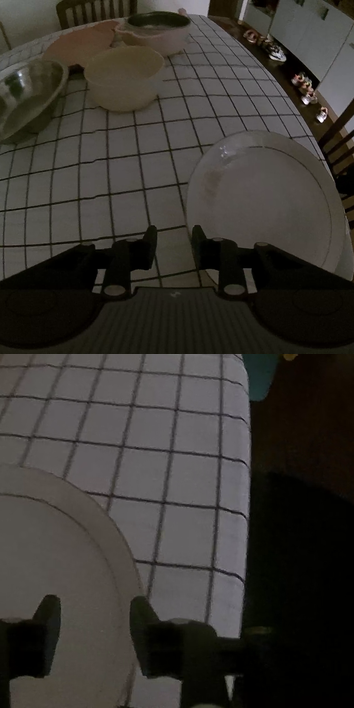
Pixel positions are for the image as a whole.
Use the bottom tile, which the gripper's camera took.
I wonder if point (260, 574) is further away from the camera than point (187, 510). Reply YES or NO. YES.
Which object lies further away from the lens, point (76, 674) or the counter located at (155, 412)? The counter located at (155, 412).
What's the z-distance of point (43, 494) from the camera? 24.5 cm.
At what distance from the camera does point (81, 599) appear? 22.6 cm.
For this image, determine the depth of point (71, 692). 19.9 cm.
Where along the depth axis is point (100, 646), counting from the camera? 21.3 cm.
